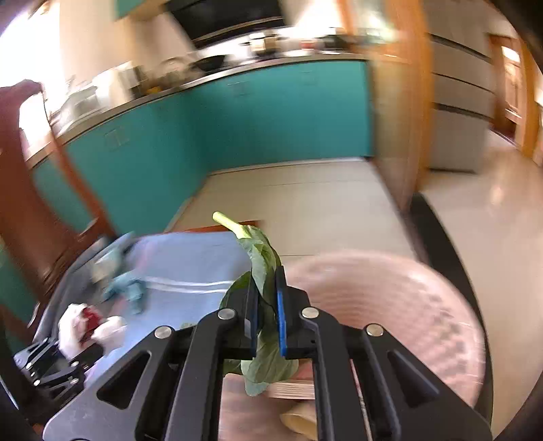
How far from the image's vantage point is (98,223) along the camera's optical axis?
405 millimetres

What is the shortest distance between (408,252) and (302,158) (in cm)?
101.4

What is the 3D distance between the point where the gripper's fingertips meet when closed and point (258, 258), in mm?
32

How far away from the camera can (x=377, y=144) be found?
119.3 cm

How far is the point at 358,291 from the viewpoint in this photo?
25.9cm

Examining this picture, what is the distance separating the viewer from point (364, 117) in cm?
120.6

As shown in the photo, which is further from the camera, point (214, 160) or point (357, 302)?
point (214, 160)

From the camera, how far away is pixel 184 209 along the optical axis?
1337 mm

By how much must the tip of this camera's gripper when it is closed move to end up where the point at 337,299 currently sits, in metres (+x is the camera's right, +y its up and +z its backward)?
(0.097, -0.076, -0.142)

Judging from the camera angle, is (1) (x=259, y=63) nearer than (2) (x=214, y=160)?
Yes

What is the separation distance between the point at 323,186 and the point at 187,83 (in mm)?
1214

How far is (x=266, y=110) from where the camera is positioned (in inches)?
50.51

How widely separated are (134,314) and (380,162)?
4.732ft

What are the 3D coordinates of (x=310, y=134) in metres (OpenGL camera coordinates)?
(0.293, 0.602, -1.361)

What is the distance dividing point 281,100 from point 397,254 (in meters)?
1.150

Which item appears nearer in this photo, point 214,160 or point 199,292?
point 199,292

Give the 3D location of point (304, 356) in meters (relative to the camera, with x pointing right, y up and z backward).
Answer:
(0.013, -0.050, -0.064)

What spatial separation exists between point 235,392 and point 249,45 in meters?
1.816

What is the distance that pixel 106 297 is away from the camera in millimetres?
313

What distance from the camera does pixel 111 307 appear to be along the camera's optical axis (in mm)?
294

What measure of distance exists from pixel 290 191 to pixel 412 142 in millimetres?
778

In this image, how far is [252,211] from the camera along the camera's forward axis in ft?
3.931

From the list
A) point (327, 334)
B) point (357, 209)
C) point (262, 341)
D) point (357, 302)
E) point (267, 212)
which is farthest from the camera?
point (267, 212)

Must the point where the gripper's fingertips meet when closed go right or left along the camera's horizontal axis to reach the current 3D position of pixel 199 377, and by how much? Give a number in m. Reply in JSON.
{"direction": "left", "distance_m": 0.021}

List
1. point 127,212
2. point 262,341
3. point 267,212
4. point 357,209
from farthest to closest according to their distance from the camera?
point 267,212, point 357,209, point 127,212, point 262,341

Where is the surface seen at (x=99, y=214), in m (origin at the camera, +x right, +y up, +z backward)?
(-0.439, 0.016, -0.411)

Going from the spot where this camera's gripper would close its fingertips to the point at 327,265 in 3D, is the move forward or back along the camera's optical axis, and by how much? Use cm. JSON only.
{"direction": "forward", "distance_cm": 11.0}
